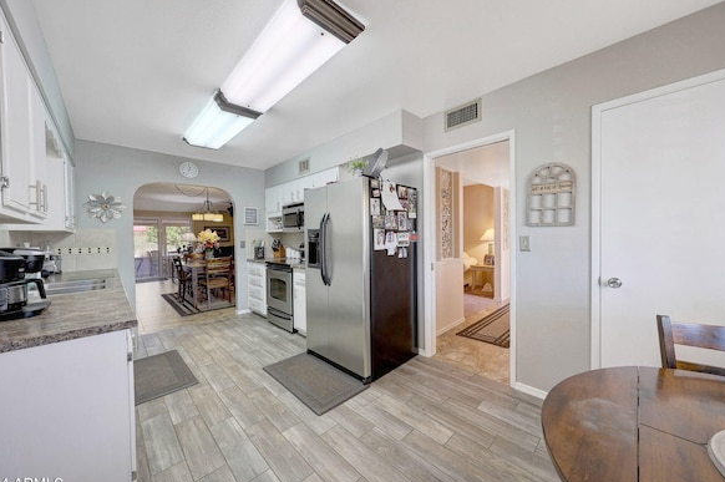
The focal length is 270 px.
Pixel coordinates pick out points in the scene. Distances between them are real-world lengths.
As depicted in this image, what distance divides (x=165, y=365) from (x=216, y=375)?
667mm

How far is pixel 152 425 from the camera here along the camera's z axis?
200 cm

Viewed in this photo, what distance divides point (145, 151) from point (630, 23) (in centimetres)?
528

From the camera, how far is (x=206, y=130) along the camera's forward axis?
3074mm

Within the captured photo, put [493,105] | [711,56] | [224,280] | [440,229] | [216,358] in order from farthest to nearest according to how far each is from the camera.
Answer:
[224,280] > [440,229] > [216,358] > [493,105] > [711,56]

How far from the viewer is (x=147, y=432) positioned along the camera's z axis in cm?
192

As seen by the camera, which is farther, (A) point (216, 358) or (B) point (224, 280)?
(B) point (224, 280)

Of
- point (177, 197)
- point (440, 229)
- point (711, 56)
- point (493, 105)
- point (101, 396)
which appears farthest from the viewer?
point (177, 197)

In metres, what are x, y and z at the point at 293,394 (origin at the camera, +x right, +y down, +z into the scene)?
(-0.57, 1.28, 2.30)

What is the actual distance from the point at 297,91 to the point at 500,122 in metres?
1.78

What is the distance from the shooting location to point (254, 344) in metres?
3.39

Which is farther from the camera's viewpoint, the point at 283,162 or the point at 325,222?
the point at 283,162

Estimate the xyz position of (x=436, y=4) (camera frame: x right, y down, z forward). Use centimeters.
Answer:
(41, -130, 150)

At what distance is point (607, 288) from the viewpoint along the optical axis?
1.85 meters

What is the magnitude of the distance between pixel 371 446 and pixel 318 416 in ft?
1.59

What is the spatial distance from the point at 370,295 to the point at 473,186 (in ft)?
16.0

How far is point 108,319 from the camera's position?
133 centimetres

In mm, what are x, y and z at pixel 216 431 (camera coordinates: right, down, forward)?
(-991, 1301, 1906)

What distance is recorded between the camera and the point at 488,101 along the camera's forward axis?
2.42 m

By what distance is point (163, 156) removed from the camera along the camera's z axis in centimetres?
416

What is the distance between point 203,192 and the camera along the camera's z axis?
7.31 m

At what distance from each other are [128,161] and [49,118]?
219cm

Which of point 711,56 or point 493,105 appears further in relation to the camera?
point 493,105
